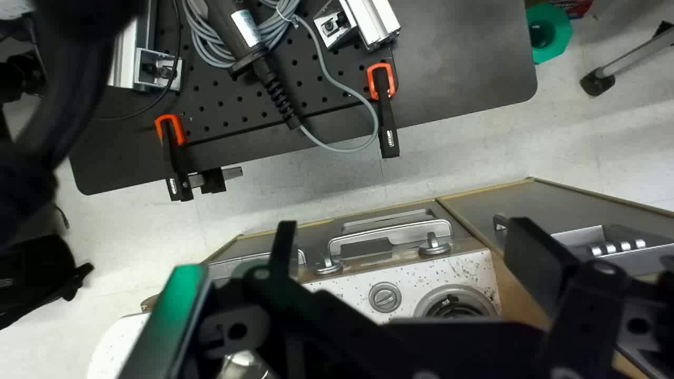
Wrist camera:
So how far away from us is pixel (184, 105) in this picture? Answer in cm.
48.0 centimeters.
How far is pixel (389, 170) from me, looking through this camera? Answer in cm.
Close to 118.3 centimeters.
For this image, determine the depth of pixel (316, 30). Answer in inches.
Roughly 17.8 inches.
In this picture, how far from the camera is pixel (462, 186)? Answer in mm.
Roughly 1162 millimeters from the viewpoint.
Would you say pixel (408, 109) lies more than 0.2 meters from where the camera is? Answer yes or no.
yes
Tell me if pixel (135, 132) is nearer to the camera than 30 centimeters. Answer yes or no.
no
